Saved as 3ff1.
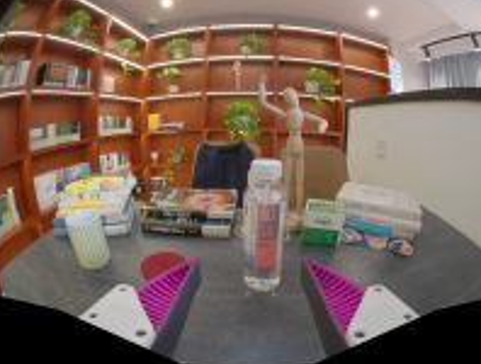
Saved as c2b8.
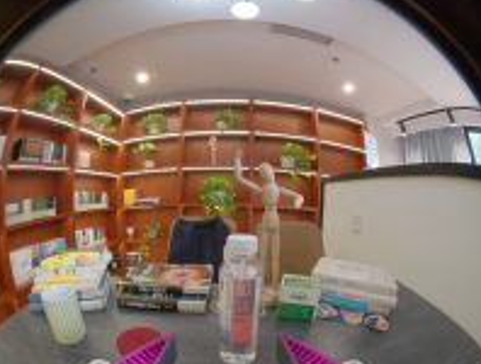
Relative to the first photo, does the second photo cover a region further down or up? up
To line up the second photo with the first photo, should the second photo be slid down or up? up
